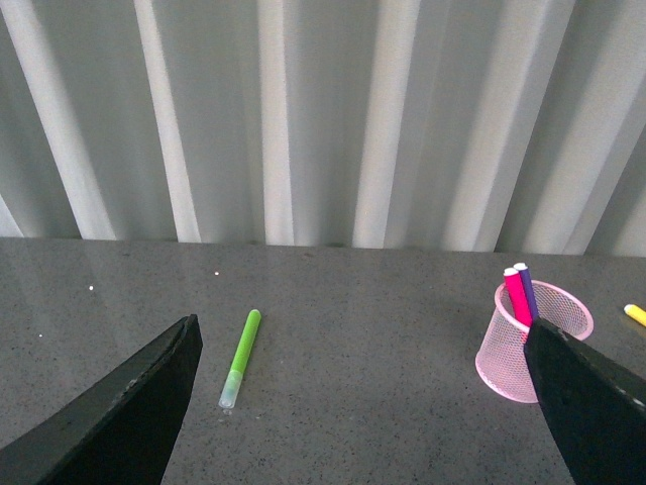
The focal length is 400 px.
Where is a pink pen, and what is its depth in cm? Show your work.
Pixel: (512, 277)
Edges: (509, 268), (525, 325)
Size in pixels = sqrt((525 - 509)^2 + (325 - 268)^2) = 59 px
Physical size ≈ 5.7 cm
Depth = focal length * physical size / size in pixels = 400 * 5.7 / 59 = 38.6 cm
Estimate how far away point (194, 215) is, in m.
0.626
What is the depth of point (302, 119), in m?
0.547
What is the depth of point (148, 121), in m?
0.583
